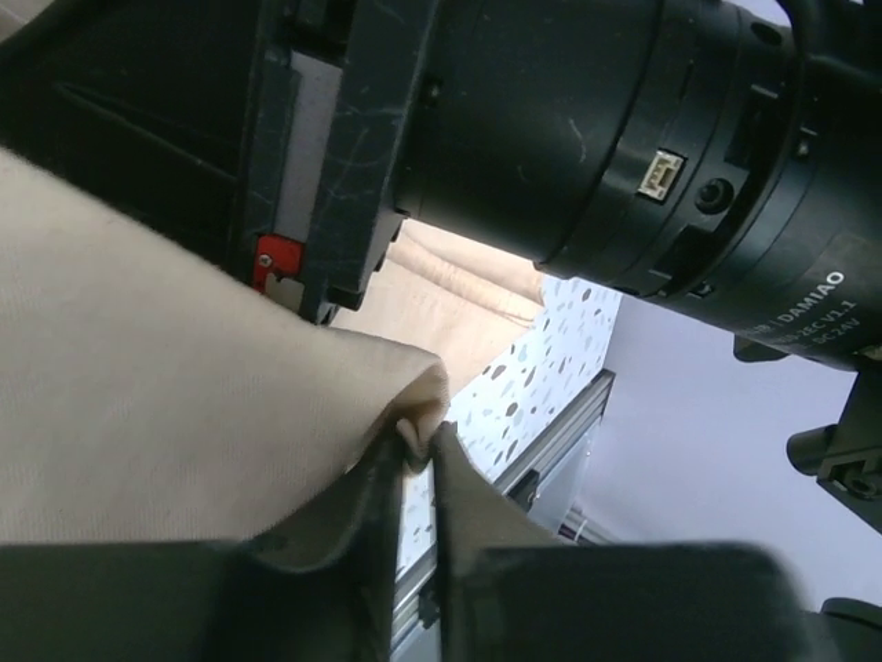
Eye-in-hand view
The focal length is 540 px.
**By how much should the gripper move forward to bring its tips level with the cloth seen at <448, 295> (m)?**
0.146

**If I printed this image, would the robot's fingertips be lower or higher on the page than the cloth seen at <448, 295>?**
lower

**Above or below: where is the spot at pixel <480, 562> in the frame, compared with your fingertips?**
below

